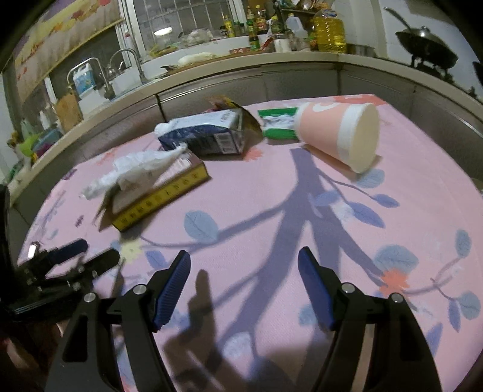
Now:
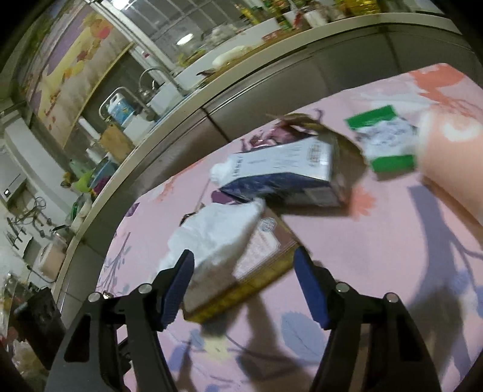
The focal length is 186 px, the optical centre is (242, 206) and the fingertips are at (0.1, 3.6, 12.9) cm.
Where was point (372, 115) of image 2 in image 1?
[280, 111]
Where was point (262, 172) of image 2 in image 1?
[191, 125]
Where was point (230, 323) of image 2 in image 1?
[145, 226]
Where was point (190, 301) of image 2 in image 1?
[118, 204]
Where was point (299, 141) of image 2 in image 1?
[219, 111]
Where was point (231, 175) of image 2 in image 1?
[170, 128]
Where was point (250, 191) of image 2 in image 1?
[180, 138]
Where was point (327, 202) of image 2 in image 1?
[228, 148]
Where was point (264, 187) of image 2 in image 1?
[189, 134]
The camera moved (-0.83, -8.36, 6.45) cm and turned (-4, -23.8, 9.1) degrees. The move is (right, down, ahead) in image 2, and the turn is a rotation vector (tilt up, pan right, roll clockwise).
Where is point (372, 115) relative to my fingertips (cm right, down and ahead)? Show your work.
Match in image 1: (280, 111)
Lens distortion: too large to triangulate
Depth: about 14.1 cm
Right of the camera: about 13.6 cm
Down from the camera: about -9.5 cm
Offset = (right, down, depth) - fingertips = (13.6, -9.5, 14.1) - (0.1, 3.6, 12.9) = (13.5, -13.1, 1.2) cm
Is that point where the fingertips would close? no
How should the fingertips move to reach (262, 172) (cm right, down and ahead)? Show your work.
Match in image 1: (191, 125)
Lens distortion: too large to triangulate
Depth: about 15.0 cm
Right of the camera = (x - centre x) * depth / focal length = (262 - 242) * 15.0 / 186 = 1.6 cm
Down from the camera = (y - centre y) * depth / focal length = (172 - 206) * 15.0 / 186 = -2.7 cm
Offset = (right, down, depth) - fingertips = (1.6, -2.7, 15.0) - (0.1, 3.6, 12.9) = (1.5, -6.3, 2.1) cm
Is that point where the fingertips would close? no
